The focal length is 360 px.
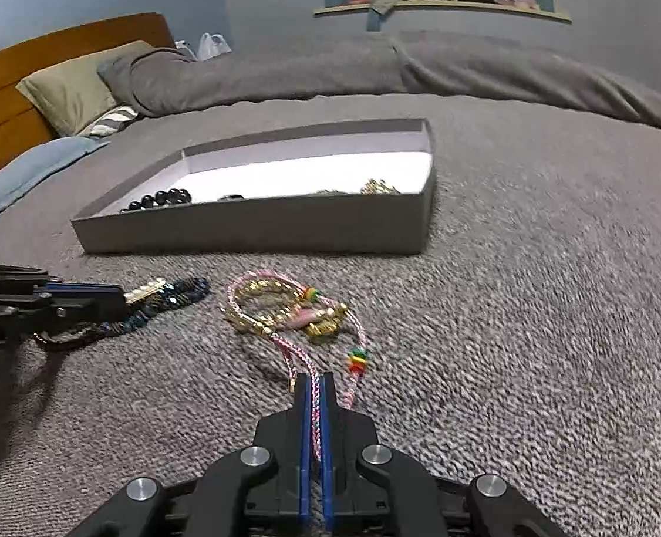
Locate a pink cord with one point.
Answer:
(316, 412)

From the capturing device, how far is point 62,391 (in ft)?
0.472

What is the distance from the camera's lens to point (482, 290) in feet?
0.527

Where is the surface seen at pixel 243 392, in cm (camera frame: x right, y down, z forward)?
(-3.5, 4.9, 13.5)

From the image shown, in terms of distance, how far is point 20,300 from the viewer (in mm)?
132

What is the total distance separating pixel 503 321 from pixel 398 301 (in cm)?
4.9

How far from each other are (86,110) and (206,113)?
0.616 metres

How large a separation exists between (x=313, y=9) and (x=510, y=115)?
2123mm

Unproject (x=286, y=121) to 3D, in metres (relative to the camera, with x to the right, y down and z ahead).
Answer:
(-0.073, -0.258, 0.593)

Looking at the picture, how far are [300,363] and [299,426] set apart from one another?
0.051m

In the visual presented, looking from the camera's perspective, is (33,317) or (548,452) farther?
(33,317)

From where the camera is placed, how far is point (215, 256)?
0.224 m

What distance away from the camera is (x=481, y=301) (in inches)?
6.09

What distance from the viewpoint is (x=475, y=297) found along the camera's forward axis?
158 millimetres

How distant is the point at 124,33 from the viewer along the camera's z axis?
4.306ft

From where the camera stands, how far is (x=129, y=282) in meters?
0.216

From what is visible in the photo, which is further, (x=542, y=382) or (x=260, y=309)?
(x=260, y=309)

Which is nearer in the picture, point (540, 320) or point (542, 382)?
point (542, 382)
